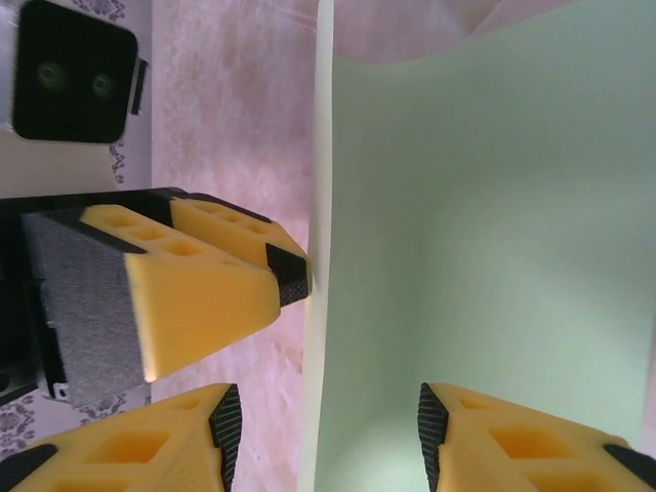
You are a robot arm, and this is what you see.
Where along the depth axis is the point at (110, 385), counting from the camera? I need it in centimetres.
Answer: 11.1 centimetres.
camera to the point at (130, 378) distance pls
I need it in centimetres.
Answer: 10.8 centimetres.
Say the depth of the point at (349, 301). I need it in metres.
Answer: 0.210 metres.
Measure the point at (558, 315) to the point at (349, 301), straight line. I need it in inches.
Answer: 4.2 inches.
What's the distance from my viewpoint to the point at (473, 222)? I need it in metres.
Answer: 0.146 metres.
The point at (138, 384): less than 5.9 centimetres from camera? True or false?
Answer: False.
